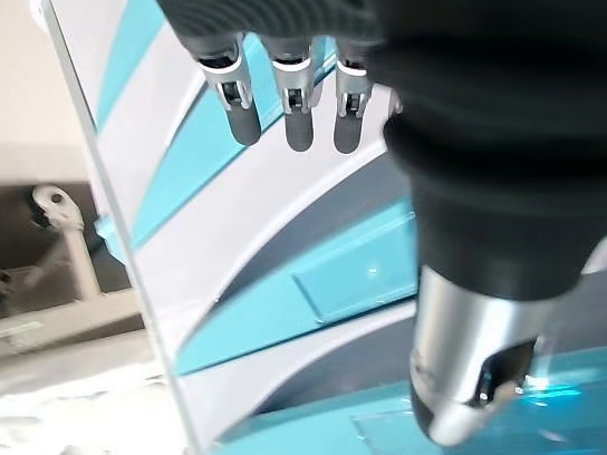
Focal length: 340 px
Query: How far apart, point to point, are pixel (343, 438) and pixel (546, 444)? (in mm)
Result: That's roughly 75 millimeters.
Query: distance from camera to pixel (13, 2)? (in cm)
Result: 60.4 centimeters.
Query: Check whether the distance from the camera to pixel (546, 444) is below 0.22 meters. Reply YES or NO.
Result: YES
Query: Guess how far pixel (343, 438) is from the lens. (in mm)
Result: Roughly 141 millimeters.
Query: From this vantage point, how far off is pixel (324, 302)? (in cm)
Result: 14.6 centimeters or so.
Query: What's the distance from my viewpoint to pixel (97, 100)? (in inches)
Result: Close to 11.1 inches.
